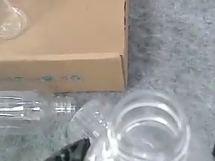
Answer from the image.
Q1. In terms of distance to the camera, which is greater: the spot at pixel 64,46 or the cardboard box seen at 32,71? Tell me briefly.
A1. The spot at pixel 64,46 is further away.

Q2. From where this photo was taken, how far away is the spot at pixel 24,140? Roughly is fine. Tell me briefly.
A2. Roughly 29 centimetres from the viewpoint.

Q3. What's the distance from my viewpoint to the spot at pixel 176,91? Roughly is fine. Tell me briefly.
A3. It's 30 centimetres away.

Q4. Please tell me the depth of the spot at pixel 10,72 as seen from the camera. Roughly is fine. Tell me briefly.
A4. It's roughly 27 centimetres from the lens.

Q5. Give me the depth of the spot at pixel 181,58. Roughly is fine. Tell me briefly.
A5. Estimated at 32 centimetres.

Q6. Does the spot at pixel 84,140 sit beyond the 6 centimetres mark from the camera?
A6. Yes

